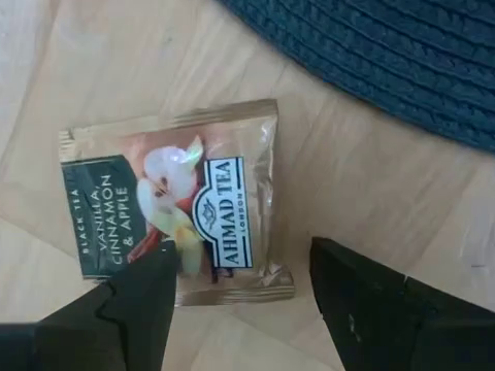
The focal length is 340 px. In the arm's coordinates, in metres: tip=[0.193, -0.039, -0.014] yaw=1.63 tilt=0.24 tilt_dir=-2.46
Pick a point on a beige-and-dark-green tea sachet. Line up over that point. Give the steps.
Beige-and-dark-green tea sachet: at (171, 210)
Where the gripper would land: (240, 247)
Offset right in the image ~ -0.020 m
Offset up in the image ~ 0.014 m
Image right, in the arm's axes = (cos(yaw), sin(yaw)) = (cos(1.63), sin(1.63)) = (-0.059, 0.998)
Image up, in the arm's axes = (-sin(yaw), cos(yaw)) = (-0.998, -0.059)
Move = offset right * image right + offset up * image up = -0.020 * (-0.059, 0.998) + 0.014 * (-0.998, -0.059) = (-0.013, -0.021) m
Target = tip + move = (0.193, -0.039) + (-0.013, -0.021) = (0.180, -0.060) m
Distance to move = sqrt((-0.013)**2 + (-0.021)**2) = 0.025 m
Lined up already (within 0.02 m)? 0.025 >= 0.02, so no
